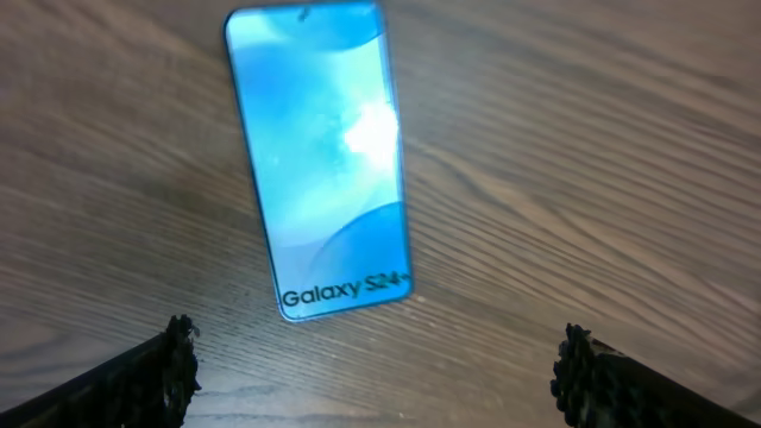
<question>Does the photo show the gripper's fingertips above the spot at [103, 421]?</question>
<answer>Yes.</answer>
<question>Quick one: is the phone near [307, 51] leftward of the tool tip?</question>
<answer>Yes.</answer>
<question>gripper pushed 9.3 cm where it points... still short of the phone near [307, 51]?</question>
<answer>Yes.</answer>
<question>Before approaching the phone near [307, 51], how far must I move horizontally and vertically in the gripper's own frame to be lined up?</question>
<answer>3.5 cm to the left, then 6.1 cm up.</answer>
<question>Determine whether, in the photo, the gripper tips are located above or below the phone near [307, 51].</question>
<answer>Below.</answer>
